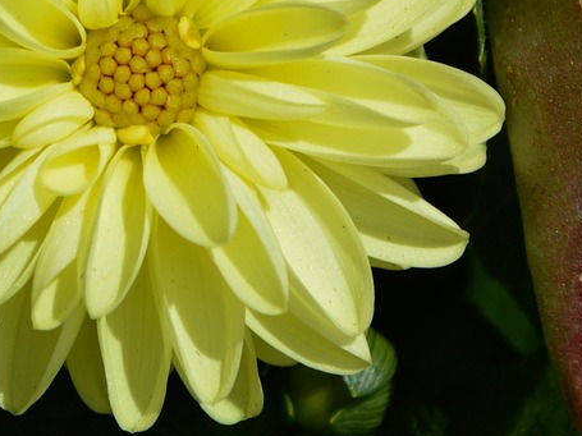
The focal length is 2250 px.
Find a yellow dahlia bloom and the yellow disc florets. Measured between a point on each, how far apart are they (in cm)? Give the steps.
Yellow dahlia bloom: pixel (138, 81), depth ≈ 25.1 cm
Yellow disc florets: pixel (141, 76), depth ≈ 25.1 cm
Offset across the image ≈ 0.1 cm
Depth offset = 25.1 - 25.1 = 0.0 cm
Total distance = sqrt(offset across the image^2 + depth offset^2) = sqrt(0.1^2 + 0.0^2) = 0.1 cm
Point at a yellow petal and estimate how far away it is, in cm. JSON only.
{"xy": [321, 247], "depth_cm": 23.9}
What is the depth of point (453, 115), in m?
0.239
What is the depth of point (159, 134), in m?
0.252
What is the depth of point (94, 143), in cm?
24.6
